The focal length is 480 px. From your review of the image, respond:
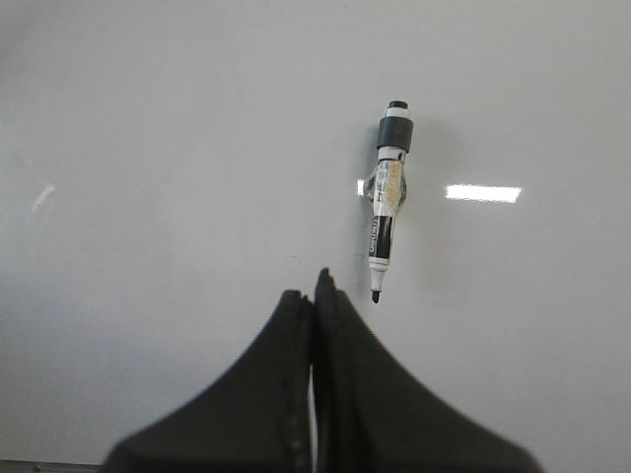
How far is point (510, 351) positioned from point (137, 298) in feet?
0.891

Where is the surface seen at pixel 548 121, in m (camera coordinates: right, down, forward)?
(0.169, -0.068, 0.355)

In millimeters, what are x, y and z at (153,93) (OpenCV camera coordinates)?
(-123, -92, 366)

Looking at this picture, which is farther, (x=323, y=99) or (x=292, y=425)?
(x=323, y=99)

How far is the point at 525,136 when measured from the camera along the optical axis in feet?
1.164

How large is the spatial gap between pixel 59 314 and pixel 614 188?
0.415m

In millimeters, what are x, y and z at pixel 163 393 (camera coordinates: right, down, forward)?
(-113, 132, 360)

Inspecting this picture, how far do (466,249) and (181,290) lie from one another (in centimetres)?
21.0

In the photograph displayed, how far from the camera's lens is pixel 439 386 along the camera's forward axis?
34.6 cm

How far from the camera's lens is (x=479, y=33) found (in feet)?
1.186

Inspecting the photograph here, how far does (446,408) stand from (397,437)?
0.040ft

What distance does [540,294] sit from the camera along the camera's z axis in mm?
346

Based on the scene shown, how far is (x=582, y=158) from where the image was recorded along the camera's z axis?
352mm

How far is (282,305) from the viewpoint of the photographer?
4.76 inches

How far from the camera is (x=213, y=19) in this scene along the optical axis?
369mm

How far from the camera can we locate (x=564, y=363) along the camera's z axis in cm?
34.2

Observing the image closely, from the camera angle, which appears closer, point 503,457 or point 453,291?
point 503,457

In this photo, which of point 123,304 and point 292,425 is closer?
point 292,425

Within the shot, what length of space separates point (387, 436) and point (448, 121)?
1.063 feet

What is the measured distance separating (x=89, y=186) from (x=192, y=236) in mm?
86

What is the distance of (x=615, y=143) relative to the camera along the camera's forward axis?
0.352m
